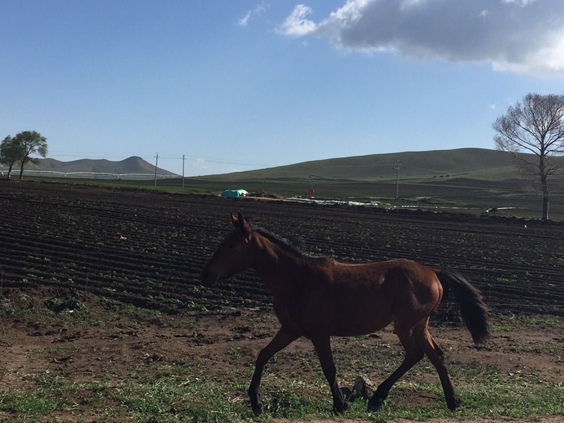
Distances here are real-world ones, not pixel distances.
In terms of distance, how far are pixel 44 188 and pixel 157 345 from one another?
46039 mm

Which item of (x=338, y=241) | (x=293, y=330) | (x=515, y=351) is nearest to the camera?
(x=293, y=330)

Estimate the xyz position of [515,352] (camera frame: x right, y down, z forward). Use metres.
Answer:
(4.17, 2.53, 13.40)

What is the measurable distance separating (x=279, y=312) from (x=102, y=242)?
56.3 ft

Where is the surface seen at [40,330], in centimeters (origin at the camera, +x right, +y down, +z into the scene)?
(-443, 220, 1364)

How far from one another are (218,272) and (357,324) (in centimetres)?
169

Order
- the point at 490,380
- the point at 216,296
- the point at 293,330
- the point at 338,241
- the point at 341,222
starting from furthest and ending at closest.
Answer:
the point at 341,222 → the point at 338,241 → the point at 216,296 → the point at 490,380 → the point at 293,330

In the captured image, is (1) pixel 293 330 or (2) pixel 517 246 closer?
(1) pixel 293 330

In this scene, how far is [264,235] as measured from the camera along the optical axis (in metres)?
8.81

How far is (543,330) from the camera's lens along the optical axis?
16.3 m

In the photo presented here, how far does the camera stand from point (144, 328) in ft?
47.7

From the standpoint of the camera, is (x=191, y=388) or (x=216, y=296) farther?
(x=216, y=296)

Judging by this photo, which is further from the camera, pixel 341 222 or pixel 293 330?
pixel 341 222

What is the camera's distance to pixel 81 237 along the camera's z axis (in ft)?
83.8

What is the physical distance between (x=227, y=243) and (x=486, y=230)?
33.8m

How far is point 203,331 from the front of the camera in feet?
47.3

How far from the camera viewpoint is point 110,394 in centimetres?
831

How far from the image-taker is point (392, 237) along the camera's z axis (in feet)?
108

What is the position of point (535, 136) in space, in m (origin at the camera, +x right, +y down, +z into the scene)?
(23.31, -6.85, 69.83)

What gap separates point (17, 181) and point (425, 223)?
40.5 meters

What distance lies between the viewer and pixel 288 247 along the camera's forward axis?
8735 millimetres

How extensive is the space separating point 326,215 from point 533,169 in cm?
3020

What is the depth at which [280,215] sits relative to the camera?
42.9 metres
